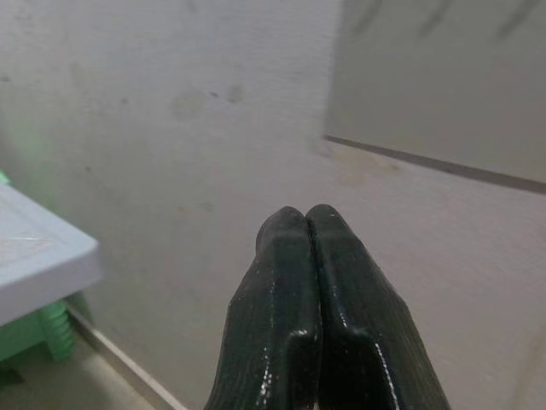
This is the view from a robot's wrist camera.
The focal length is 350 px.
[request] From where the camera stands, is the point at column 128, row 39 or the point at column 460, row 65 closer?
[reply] the point at column 460, row 65
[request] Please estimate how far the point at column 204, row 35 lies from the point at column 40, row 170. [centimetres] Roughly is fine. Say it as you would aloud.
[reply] seventy-four centimetres
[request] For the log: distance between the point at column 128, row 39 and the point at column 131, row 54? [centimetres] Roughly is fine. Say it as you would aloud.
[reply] two centimetres
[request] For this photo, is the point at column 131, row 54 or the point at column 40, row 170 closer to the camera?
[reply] the point at column 131, row 54
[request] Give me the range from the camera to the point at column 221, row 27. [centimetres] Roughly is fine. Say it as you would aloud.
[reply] forty-two centimetres
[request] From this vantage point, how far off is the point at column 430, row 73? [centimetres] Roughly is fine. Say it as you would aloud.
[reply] thirty-one centimetres
